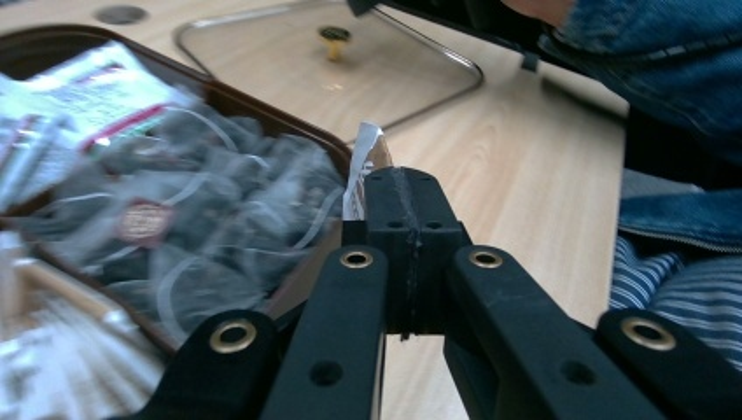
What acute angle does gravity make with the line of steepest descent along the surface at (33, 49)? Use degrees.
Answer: 14
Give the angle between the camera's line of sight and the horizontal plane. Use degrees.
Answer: 48
